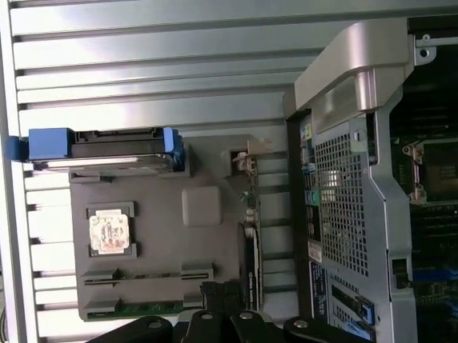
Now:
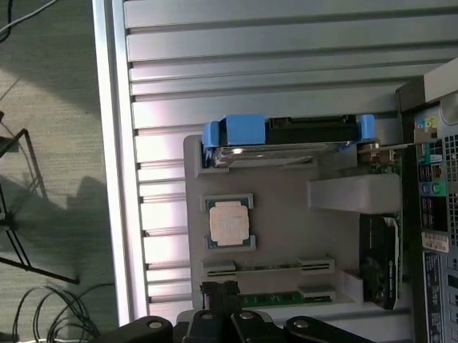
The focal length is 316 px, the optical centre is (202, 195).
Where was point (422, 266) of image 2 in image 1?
[308, 276]
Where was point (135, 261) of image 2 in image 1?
[23, 269]
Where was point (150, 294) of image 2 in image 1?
[37, 302]
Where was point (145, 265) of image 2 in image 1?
[33, 272]
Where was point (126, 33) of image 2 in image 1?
[14, 41]
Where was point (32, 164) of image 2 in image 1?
out of view
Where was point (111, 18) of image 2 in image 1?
out of view
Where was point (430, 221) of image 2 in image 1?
[312, 231]
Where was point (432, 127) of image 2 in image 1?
[308, 135]
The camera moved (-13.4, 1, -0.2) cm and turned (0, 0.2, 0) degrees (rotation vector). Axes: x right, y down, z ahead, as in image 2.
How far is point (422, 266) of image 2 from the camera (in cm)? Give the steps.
Match in image 1: (308, 276)
Lens distortion: small
With the camera's turn undone = (308, 276) rotated by (0, -0.2, 0) degrees = (307, 276)
Disparity in x = 307 - 422 = -115 px
Pixels from centre = 307 - 202 = 105 px
Depth = (focal length · move right - pixels from centre · move ahead) / disparity = (316 · (-13.4) - 105 · (-0.2)) / (-115) = (-4234.4 - (-21)) / (-115) = -4213.4 / (-115) = 36.6 cm
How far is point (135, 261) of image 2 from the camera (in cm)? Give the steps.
Match in image 1: (23, 269)
Lens distortion: small
With the camera's turn undone = (23, 269) rotated by (0, -0.2, 0) degrees = (22, 269)
Disparity in x = 22 - 135 = -113 px
Pixels from centre = 22 - 202 = -180 px
Depth = (focal length · move right - pixels from centre · move ahead) / disparity = (316 · (-13.4) - (-180) · (-0.2)) / (-113) = (-4234.4 - 36) / (-113) = -4270.4 / (-113) = 37.8 cm
